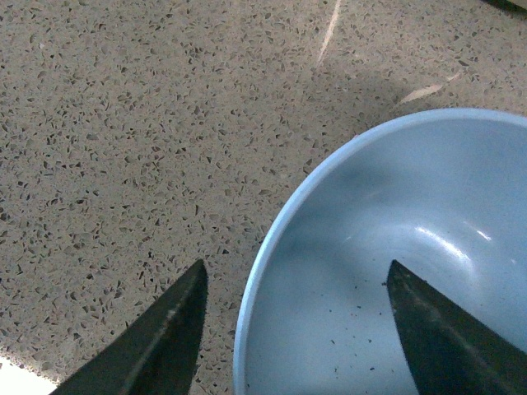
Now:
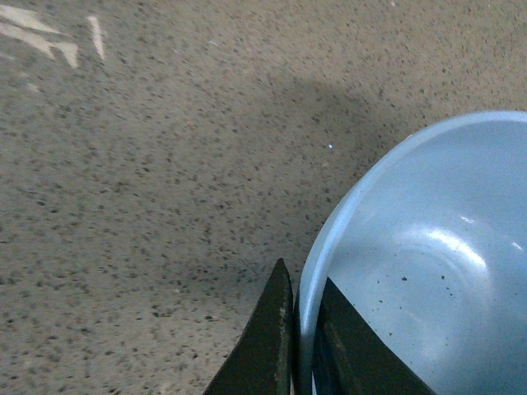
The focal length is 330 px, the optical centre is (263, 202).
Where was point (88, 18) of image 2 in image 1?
out of view
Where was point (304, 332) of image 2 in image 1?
on the gripper
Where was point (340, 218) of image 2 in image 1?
moved
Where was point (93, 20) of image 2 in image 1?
out of view
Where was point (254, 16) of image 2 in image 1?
out of view
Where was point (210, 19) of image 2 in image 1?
out of view
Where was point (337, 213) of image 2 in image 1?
moved
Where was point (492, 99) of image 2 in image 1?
out of view
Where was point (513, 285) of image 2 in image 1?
out of view
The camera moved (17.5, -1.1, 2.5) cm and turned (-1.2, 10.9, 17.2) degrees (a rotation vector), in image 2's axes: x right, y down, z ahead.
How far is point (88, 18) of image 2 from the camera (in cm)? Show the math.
Same point in image 1: out of view, so can't triangulate
Estimated depth ~ 16.5 cm
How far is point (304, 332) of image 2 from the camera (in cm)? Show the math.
Same point in image 1: it moves with the camera, so can't triangulate
Estimated depth ~ 7.3 cm
